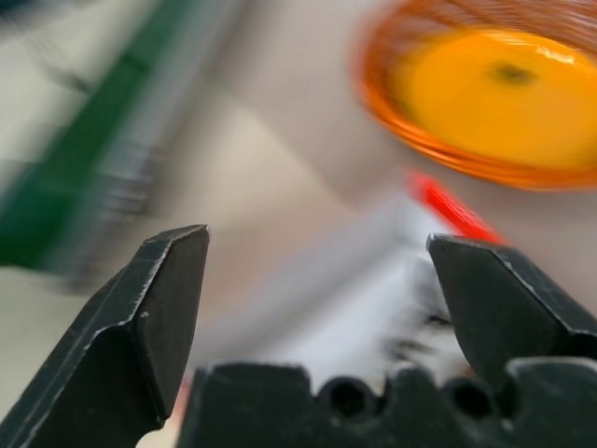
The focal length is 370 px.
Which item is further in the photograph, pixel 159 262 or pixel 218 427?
pixel 159 262

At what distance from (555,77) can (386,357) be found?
306 millimetres

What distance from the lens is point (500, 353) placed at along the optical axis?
0.073 metres

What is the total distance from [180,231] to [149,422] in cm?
4.1

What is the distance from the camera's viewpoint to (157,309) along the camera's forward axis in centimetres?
6.5

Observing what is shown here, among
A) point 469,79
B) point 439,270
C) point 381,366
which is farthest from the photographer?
point 469,79

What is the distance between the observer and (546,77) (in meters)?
0.345

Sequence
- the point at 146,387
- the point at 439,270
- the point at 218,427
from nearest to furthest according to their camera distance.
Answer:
the point at 218,427, the point at 146,387, the point at 439,270

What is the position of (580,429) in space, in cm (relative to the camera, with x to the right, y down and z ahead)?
(3.5, 2.6, 4.5)

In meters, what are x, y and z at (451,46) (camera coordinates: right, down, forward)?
(0.165, -0.185, 0.383)

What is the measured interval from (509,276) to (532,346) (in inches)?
0.51

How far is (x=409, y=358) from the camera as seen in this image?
24.0 centimetres

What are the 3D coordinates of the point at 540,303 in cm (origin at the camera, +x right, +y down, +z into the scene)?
(4.3, 1.4, 6.4)

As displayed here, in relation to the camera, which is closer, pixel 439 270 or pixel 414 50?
pixel 439 270

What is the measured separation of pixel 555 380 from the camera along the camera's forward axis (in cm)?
5.0

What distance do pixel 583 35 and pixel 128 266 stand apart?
452 millimetres

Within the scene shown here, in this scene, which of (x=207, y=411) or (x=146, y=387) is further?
(x=146, y=387)

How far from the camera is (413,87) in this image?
36.5 cm

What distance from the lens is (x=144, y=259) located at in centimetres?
7.2

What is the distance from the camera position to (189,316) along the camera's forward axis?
0.281ft

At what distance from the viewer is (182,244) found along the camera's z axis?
0.081m

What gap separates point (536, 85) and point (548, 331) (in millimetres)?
372

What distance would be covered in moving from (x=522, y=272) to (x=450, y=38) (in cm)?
39.4
